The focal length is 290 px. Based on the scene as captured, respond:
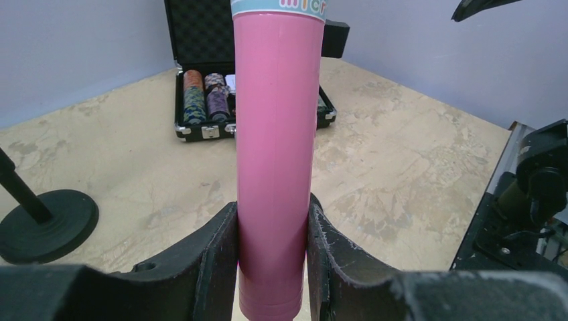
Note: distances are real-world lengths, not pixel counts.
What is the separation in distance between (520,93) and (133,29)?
33.16 inches

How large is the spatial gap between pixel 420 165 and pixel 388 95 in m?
0.24

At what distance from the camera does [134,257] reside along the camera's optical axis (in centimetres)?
35.9

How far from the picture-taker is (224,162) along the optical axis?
0.49m

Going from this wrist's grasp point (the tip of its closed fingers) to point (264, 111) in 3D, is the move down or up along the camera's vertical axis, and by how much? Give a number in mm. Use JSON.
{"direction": "up", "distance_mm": 43}

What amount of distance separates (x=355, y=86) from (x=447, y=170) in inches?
11.93

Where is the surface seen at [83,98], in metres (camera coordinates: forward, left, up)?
(0.603, 0.434, 0.136)

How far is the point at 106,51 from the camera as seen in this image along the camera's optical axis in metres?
0.60

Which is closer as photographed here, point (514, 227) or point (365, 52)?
point (514, 227)

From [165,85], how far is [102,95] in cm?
12.7

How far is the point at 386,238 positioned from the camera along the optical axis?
16.04 inches

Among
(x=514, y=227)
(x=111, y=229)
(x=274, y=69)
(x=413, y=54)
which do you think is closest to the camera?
(x=274, y=69)

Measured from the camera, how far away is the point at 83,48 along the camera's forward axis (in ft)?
1.87

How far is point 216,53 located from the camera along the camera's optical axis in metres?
0.65

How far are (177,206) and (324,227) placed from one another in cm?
35.9

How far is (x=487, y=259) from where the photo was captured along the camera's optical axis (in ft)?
1.28

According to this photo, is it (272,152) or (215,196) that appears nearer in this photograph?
(272,152)

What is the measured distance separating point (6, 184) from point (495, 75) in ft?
2.74

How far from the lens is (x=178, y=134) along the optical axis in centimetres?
49.4

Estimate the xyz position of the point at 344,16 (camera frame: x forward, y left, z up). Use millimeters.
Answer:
(758, -149, 389)

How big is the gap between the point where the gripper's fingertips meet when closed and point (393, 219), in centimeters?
33.3

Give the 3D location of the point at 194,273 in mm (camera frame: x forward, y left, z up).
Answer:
(72, 23, -28)

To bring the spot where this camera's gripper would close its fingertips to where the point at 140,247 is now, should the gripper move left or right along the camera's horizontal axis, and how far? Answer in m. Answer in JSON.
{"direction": "left", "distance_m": 0.183}

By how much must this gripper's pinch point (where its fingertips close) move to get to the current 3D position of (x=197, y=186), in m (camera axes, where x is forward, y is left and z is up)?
(0.299, 0.133, -0.013)

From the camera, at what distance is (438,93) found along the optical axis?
70.4 cm

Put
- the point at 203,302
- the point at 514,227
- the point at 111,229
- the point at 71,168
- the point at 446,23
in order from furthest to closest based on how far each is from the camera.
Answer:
1. the point at 446,23
2. the point at 71,168
3. the point at 514,227
4. the point at 111,229
5. the point at 203,302

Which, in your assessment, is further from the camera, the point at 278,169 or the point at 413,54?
the point at 413,54
